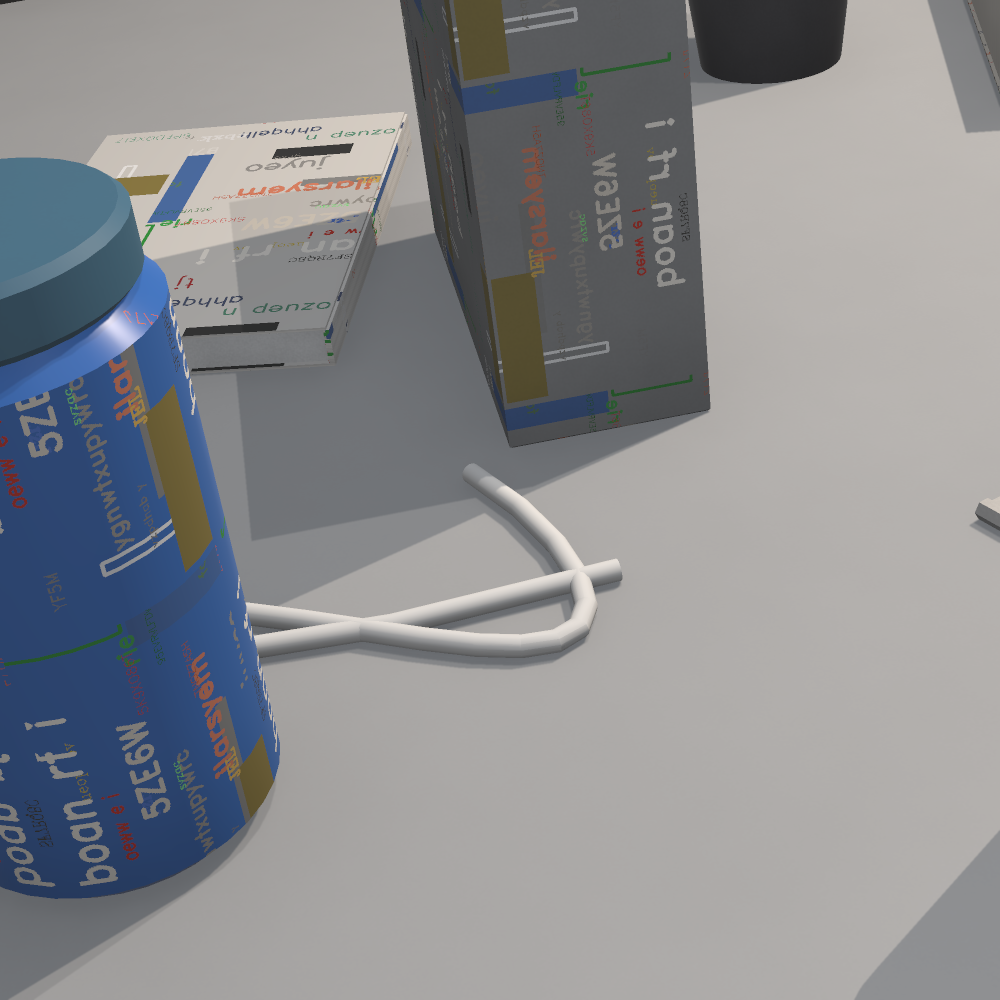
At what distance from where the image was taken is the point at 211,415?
548 mm

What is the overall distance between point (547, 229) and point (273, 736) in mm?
163

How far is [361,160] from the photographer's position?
67.2 centimetres

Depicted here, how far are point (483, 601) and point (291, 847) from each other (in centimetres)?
8.7

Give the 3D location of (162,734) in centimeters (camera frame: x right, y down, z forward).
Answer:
(-6.8, 4.7, 35.5)

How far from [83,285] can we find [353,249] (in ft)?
0.98

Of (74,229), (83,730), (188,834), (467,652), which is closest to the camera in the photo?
(74,229)

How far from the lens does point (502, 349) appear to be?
49.2 cm

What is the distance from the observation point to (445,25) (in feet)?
1.51

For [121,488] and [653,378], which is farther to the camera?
[653,378]

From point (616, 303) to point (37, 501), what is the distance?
0.705ft

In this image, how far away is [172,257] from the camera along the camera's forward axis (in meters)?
0.62

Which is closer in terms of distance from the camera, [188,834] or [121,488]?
[121,488]

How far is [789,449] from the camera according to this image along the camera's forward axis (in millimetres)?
492

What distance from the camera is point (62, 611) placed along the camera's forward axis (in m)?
0.33

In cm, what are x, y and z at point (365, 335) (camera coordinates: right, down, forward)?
(-4.4, -5.4, 58.1)

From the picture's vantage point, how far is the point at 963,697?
1.304 feet

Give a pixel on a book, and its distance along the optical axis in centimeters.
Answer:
[262, 230], 62.8 centimeters
